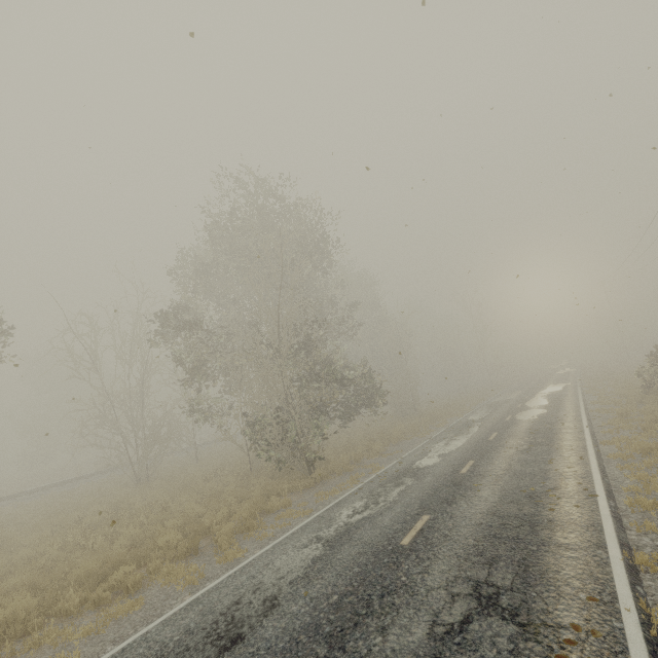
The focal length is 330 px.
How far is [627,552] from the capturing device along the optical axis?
575 cm

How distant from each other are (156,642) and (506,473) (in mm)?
9780

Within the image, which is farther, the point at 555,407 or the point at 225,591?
the point at 555,407

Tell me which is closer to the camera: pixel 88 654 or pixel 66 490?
pixel 88 654

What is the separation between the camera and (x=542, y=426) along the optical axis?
1606 centimetres

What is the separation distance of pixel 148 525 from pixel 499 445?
14210 millimetres

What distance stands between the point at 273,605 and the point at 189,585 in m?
3.12

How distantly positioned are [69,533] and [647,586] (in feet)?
55.9

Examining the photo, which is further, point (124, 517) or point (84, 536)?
point (124, 517)

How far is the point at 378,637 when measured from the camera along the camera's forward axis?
4.66 meters

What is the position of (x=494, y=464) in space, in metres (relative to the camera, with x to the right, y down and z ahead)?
(5.76, 4.72, 11.49)

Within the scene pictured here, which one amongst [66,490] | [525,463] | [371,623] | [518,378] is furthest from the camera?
[518,378]

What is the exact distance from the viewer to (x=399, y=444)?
1956 centimetres

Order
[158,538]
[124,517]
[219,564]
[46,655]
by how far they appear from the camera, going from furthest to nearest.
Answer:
[124,517]
[158,538]
[219,564]
[46,655]

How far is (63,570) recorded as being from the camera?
31.1 ft

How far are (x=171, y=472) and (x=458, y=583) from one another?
876 inches

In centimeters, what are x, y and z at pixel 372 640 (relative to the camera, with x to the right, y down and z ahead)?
(62, 439, 464)

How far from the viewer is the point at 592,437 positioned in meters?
13.0

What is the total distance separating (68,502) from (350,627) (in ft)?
76.1

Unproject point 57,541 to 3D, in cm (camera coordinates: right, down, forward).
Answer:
(-983, 767, 1189)

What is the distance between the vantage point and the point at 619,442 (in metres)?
12.1

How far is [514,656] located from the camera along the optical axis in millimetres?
4023
